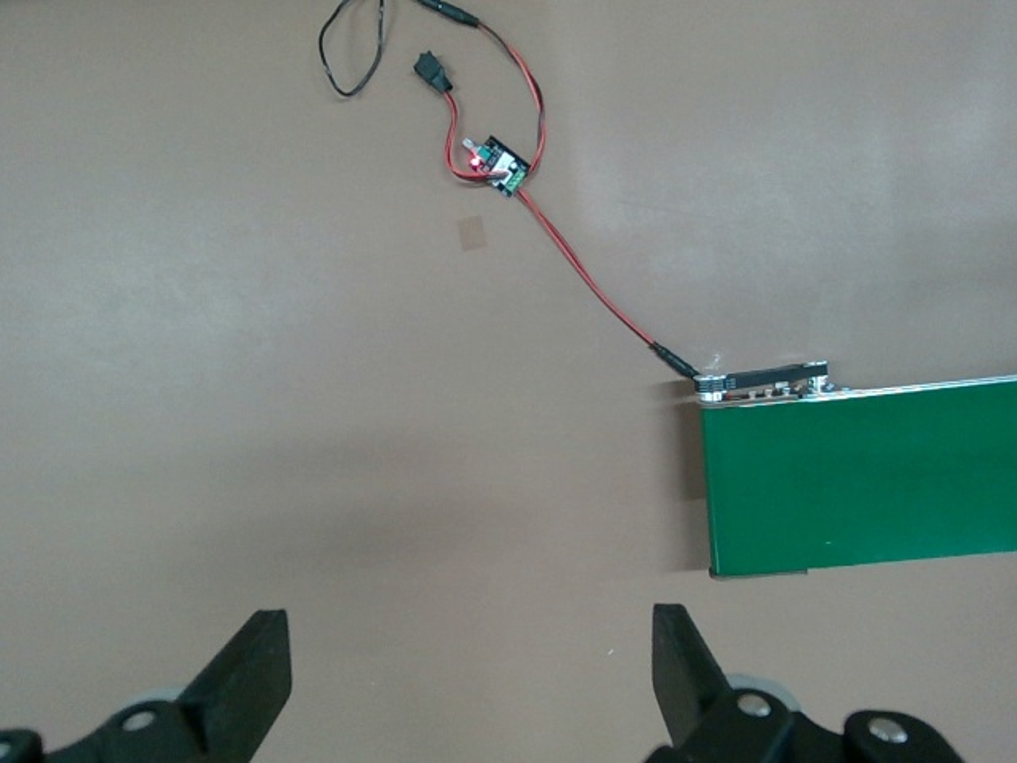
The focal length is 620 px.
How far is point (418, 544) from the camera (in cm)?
61.9
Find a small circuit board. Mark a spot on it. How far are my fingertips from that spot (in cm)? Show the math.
Where the fingertips would meet: pixel (474, 621), depth ≈ 16.4 cm
Small circuit board: pixel (493, 158), depth ≈ 56.4 cm
Forward = object depth - fingertip depth = 56.4 - 16.4 = 40.0 cm
Right of the fingertips ≈ -0.8 cm
Down from the fingertips ≈ -27.3 cm
Total distance = sqrt(forward^2 + right^2 + down^2) = sqrt(40.0^2 + (-0.8)^2 + (-27.3)^2) = 48.4 cm
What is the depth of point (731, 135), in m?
0.56
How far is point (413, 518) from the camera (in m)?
0.62
